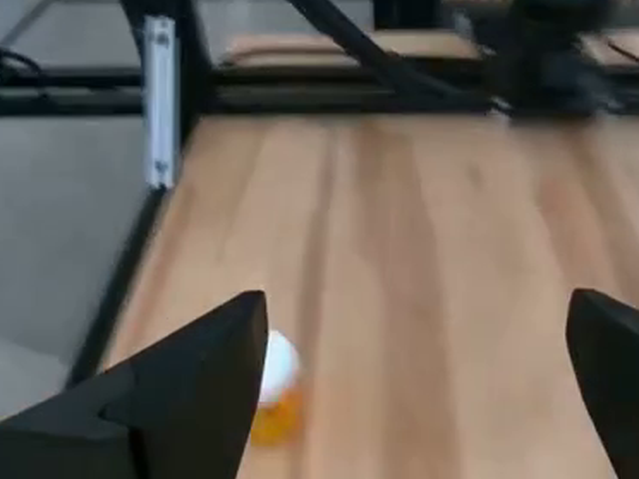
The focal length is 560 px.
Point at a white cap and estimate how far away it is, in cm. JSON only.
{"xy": [282, 356], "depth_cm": 29.7}
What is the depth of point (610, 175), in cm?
49.9
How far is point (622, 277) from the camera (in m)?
0.417
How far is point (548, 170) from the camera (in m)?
0.506
